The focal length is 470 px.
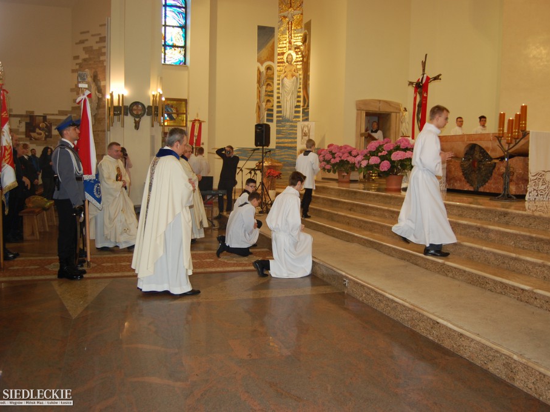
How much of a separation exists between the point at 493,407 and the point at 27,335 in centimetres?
352

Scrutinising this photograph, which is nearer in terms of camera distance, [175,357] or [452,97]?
[175,357]

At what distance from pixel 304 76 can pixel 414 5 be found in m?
4.38

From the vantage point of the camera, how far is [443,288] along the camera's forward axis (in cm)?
480

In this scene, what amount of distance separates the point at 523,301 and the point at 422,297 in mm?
859

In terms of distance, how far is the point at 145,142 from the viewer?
1217cm

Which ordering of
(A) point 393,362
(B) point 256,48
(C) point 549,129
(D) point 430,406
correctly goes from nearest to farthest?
(D) point 430,406 → (A) point 393,362 → (C) point 549,129 → (B) point 256,48

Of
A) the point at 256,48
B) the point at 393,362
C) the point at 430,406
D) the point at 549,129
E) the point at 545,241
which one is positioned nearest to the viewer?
the point at 430,406

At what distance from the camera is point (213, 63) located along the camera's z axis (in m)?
17.7

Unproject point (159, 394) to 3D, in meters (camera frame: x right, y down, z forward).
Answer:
(-0.73, 1.20, 2.96)

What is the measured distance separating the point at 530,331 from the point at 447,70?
476 inches

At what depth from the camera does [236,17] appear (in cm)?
1750

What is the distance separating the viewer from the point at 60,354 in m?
3.51

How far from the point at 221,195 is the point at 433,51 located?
27.2ft

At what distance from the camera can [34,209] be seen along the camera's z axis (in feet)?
29.3

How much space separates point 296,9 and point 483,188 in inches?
468

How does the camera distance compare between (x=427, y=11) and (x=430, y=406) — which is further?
(x=427, y=11)

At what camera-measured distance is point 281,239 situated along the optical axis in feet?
20.0

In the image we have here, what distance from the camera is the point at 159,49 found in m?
12.6

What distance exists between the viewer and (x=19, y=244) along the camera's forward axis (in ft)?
26.9

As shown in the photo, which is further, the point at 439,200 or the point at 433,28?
the point at 433,28

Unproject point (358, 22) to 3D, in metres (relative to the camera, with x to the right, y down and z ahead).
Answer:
(2.58, -5.67, 14.49)

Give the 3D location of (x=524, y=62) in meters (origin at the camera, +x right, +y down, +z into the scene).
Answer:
(6.38, -3.67, 12.05)
